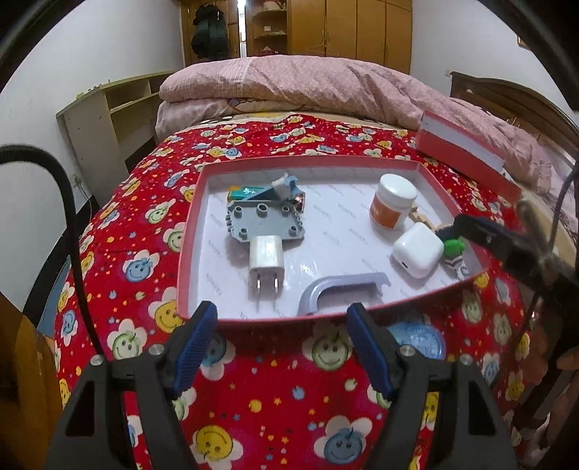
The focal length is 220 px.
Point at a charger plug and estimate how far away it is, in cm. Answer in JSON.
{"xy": [266, 257], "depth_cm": 15.7}
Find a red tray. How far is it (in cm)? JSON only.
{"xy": [188, 253], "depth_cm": 16.3}
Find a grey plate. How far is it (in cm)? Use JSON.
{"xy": [264, 221], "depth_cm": 19.6}
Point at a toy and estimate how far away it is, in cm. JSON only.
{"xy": [454, 248], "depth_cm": 16.7}
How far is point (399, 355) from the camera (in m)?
0.069
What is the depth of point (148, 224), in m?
0.212
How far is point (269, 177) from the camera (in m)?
0.243
